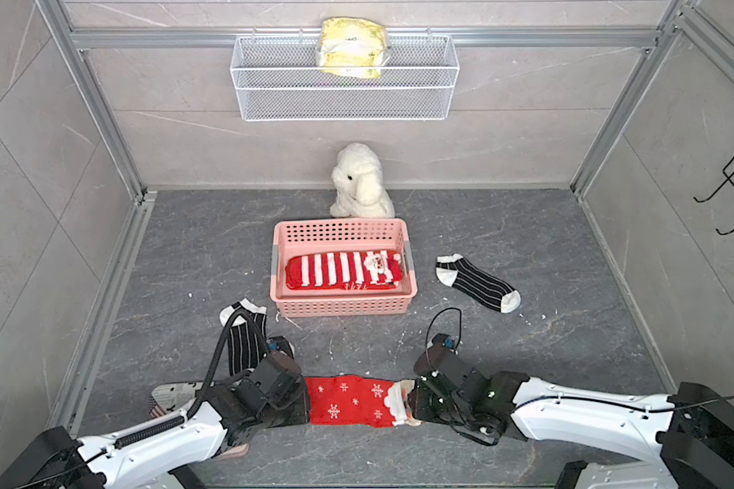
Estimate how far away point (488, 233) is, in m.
1.136
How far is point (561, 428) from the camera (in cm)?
55.2
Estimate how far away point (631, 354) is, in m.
0.939
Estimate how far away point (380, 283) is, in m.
1.015
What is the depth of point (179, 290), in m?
1.034
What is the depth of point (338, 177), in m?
1.021
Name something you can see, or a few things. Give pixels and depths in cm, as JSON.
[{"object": "red white santa sock", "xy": [343, 270], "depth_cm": 102.2}, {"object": "white plush toy", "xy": [356, 177], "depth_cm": 99.5}]
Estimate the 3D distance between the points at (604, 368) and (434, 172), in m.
0.591
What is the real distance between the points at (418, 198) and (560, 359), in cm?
50.5
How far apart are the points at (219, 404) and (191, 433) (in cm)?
6.9
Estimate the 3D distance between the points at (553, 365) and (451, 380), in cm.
38.2
